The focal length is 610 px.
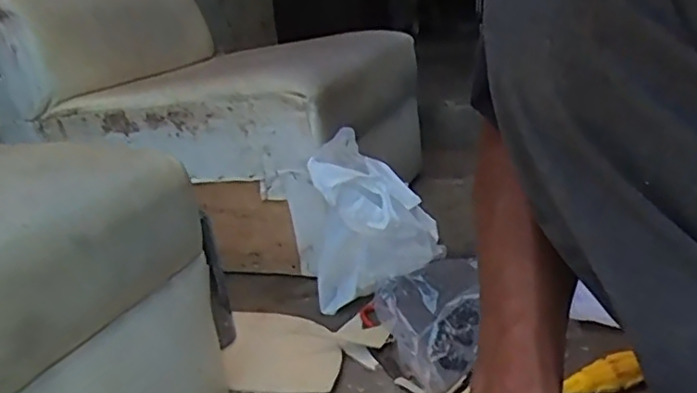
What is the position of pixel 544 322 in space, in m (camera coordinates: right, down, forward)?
(0.109, 0.070, 0.339)

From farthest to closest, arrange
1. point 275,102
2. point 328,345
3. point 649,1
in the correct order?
point 275,102 → point 328,345 → point 649,1

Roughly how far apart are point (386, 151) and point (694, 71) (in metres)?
0.872

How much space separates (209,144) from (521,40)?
0.699m

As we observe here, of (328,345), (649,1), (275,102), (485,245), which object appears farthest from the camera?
(275,102)

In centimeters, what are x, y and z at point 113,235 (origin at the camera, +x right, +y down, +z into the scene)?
(-18.5, 3.1, 48.1)

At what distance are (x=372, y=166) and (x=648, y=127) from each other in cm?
54.6

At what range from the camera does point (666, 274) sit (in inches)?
11.74

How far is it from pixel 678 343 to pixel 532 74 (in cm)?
16.1

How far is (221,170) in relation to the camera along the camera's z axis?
0.914 meters

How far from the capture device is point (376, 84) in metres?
1.079

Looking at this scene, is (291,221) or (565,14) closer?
(565,14)

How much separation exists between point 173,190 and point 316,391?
26.7 centimetres

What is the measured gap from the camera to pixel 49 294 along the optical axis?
1.390ft

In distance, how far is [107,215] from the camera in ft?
1.580

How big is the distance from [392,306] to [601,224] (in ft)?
1.448

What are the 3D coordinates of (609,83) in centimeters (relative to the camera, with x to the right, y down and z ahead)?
(11.2, -4.8, 26.2)

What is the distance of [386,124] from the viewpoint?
3.670ft

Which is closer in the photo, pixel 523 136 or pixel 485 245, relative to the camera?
pixel 523 136

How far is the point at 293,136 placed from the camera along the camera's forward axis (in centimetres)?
84.8

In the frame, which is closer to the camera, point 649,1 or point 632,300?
point 649,1

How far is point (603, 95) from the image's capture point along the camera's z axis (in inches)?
10.41

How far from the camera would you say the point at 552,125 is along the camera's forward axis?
27.8 centimetres
